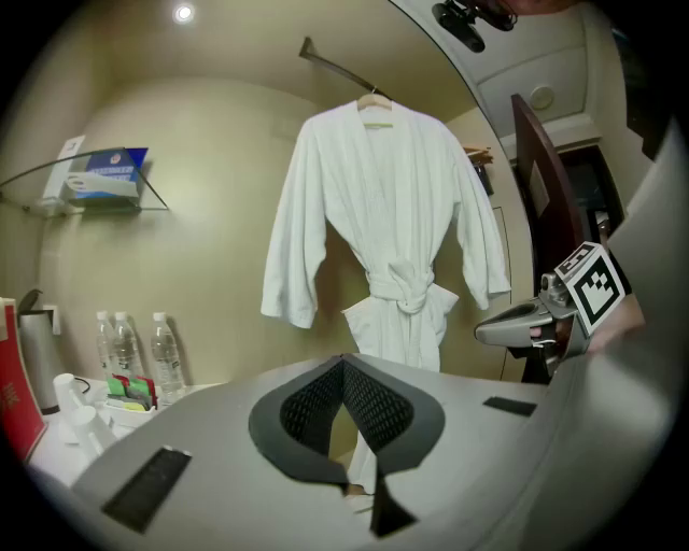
nearer the camera, the spot at pixel (463, 356) or the white bathrobe at (380, 226)	The white bathrobe at (380, 226).
depth of the spot at pixel (459, 150)	34.0 cm.
the spot at pixel (401, 208) depth (from camera)	35.1 cm.
the spot at pixel (458, 156) z-depth	34.1 cm.
3D dist the white bathrobe at (380, 226) to the spot at pixel (458, 156)	33.0 cm.
